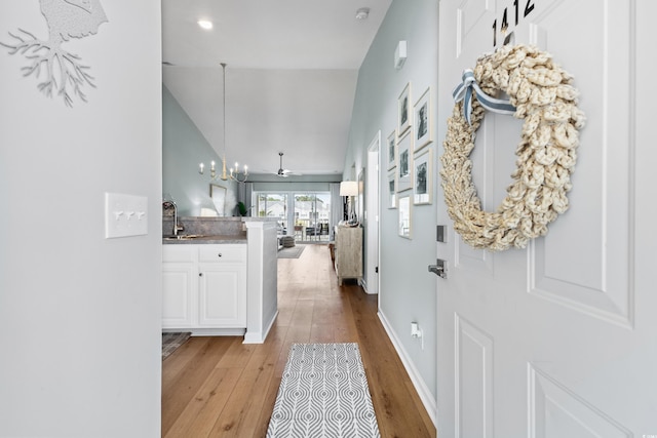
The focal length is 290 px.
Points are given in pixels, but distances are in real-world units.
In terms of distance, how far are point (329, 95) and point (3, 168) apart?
20.8ft

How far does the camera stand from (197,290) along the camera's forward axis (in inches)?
102

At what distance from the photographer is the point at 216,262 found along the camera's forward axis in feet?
8.45

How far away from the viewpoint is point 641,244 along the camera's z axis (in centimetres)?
49

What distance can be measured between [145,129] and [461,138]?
1007mm

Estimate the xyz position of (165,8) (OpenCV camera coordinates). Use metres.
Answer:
(-1.66, -2.15, 3.01)

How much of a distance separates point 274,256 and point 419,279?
1735 millimetres

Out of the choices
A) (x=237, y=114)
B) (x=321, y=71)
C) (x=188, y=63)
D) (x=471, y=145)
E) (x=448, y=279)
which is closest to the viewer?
(x=471, y=145)

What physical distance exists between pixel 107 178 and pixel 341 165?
9715mm

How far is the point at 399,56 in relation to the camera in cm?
216

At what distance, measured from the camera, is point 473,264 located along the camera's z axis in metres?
0.97

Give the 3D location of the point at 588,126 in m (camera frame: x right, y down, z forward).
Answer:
(0.51, -0.18, 0.57)

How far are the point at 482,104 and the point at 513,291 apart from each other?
1.66 feet

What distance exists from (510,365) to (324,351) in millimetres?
1768

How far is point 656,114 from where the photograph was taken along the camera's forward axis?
0.46m

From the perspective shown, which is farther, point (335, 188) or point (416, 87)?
point (335, 188)

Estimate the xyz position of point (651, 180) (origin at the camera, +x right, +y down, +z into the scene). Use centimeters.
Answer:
(52, -6, 47)

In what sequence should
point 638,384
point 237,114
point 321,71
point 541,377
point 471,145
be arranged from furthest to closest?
1. point 237,114
2. point 321,71
3. point 471,145
4. point 541,377
5. point 638,384

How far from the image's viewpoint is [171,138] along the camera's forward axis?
20.3ft

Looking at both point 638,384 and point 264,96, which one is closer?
point 638,384

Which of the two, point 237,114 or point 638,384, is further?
point 237,114

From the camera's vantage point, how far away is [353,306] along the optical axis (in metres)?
3.54

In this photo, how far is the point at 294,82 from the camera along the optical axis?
19.2ft
